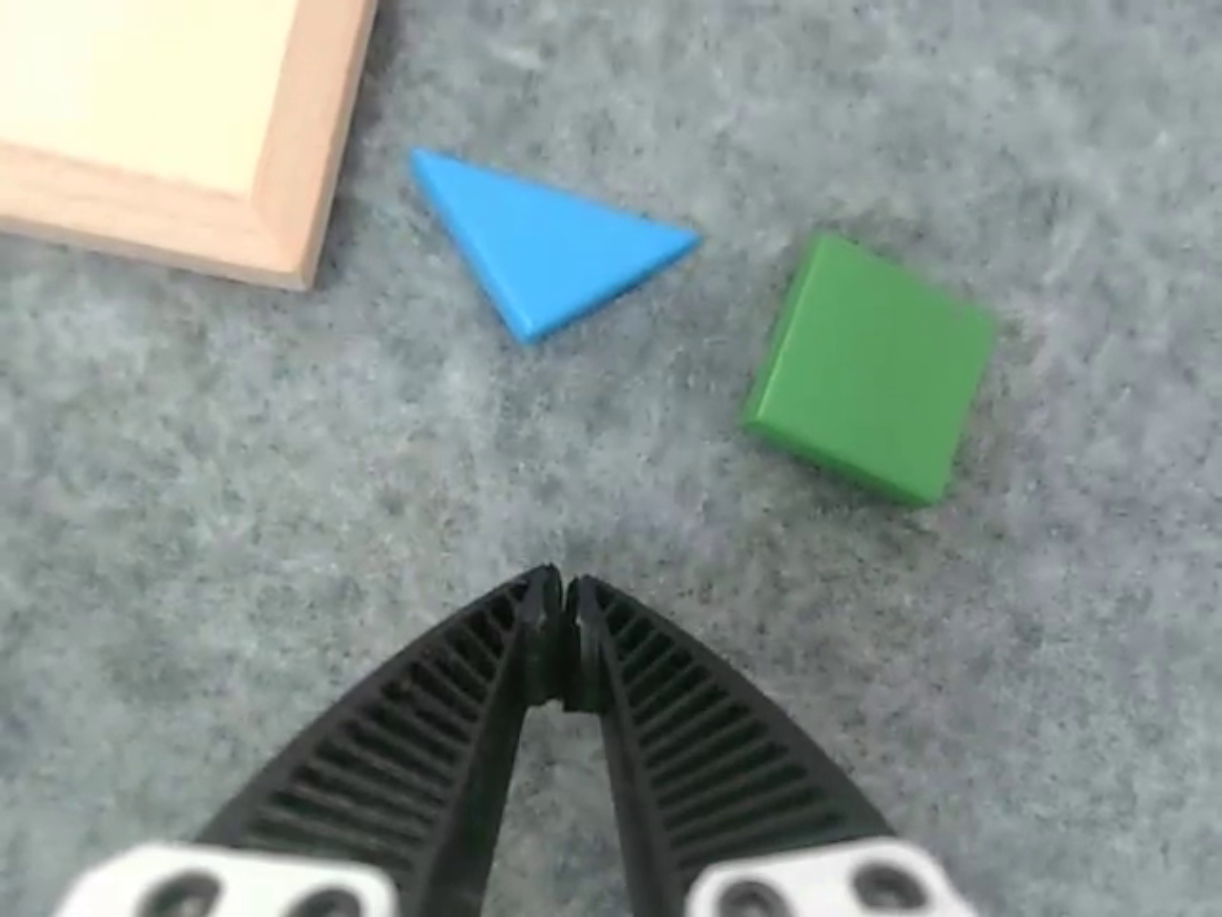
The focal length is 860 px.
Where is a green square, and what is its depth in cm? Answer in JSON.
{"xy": [869, 369], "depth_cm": 14.4}
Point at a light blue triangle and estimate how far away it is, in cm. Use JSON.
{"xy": [545, 255], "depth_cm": 13.7}
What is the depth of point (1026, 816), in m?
0.152
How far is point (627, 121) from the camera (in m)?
0.151
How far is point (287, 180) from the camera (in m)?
0.130
